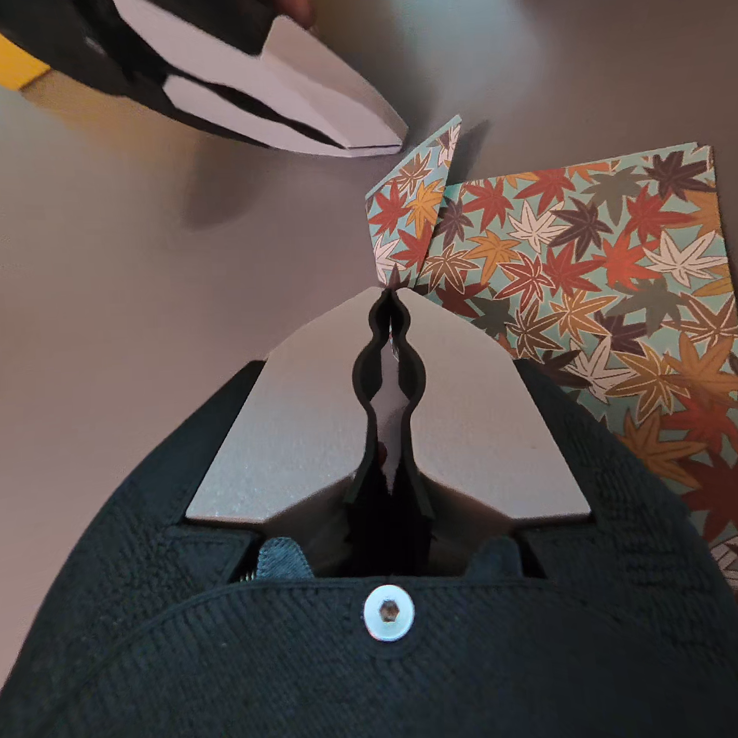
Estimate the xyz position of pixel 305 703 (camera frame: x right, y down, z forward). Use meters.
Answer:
(-0.006, 0.033, 0.047)

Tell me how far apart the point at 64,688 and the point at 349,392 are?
0.182 ft

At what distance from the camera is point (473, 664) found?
0.159 ft

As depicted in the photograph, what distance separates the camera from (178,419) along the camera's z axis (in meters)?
0.182

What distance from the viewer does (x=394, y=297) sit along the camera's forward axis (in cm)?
11.8

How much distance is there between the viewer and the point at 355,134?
138 mm

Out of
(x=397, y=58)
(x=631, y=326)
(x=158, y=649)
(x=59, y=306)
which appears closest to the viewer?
(x=158, y=649)

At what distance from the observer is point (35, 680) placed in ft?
0.177

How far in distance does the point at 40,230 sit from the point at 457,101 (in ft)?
0.832

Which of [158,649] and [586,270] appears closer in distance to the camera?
[158,649]

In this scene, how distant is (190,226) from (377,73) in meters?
0.110

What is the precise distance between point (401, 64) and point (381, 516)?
6.88 inches

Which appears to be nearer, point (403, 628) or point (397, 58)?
point (403, 628)

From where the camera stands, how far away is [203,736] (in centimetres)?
4.6

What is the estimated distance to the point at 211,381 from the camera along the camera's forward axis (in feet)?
0.581

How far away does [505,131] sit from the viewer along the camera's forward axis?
13.7 centimetres

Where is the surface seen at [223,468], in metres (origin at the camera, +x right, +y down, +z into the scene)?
(-0.024, 0.016, 0.075)

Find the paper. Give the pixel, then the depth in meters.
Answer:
(596,258), 0.119 meters
